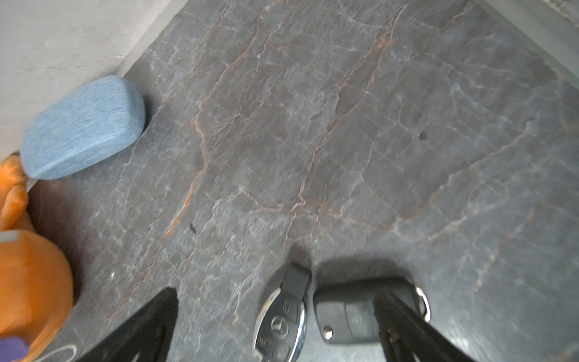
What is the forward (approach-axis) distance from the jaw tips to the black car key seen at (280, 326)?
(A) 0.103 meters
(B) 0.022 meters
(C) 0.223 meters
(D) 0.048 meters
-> B
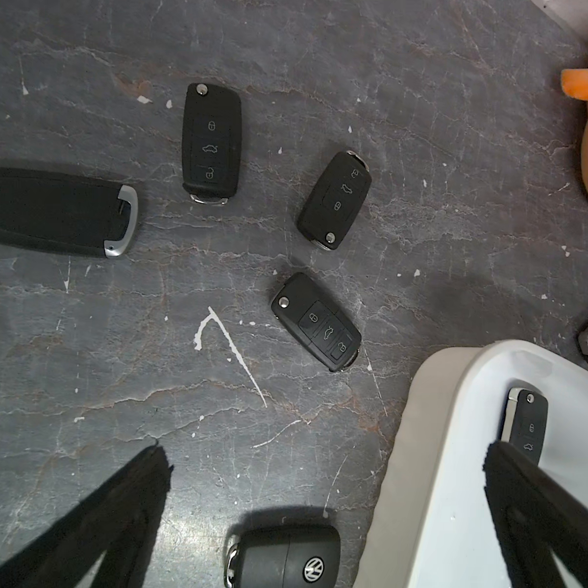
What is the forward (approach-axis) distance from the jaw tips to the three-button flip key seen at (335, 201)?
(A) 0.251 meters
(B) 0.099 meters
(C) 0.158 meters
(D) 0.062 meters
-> C
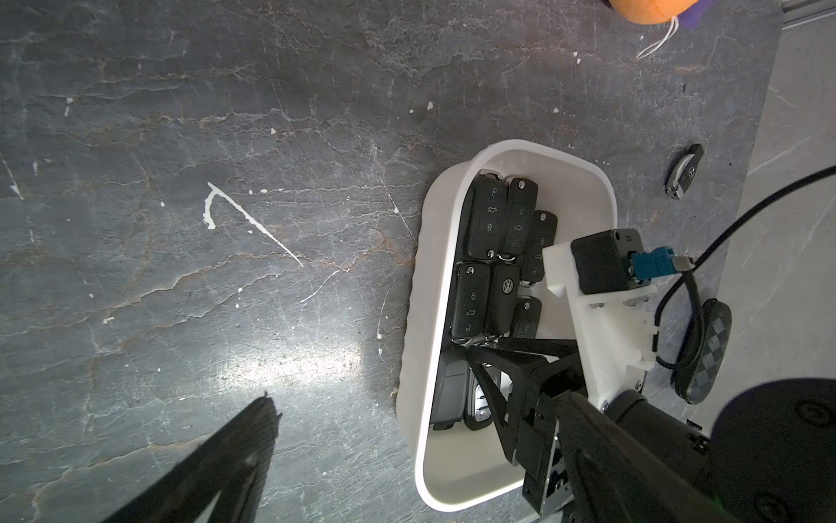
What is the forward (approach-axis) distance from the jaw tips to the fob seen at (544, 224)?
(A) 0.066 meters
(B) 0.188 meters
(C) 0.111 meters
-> B
